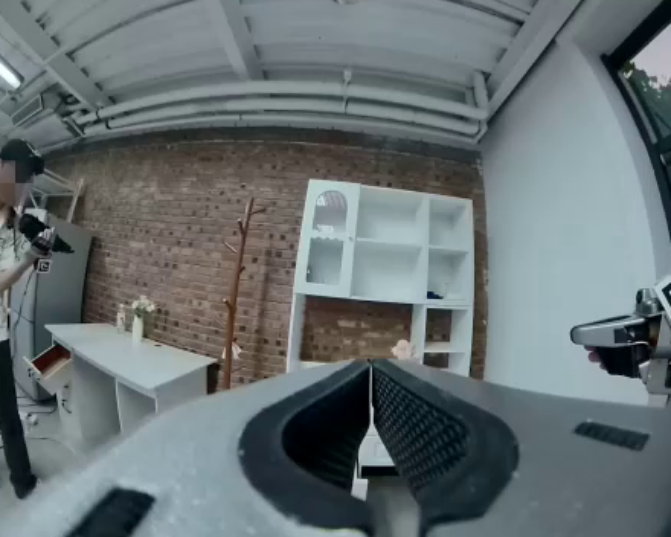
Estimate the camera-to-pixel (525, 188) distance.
Estimated at 1.11 metres.

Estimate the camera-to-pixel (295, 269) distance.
Estimated at 1.54 metres.

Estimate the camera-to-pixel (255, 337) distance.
Estimated at 1.51 metres.

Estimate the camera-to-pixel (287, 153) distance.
Estimated at 1.65 metres.

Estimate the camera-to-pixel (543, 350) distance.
Estimated at 0.94 metres.

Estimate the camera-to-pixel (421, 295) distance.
Estimated at 1.19 metres.

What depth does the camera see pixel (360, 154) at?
It's about 1.62 metres away.

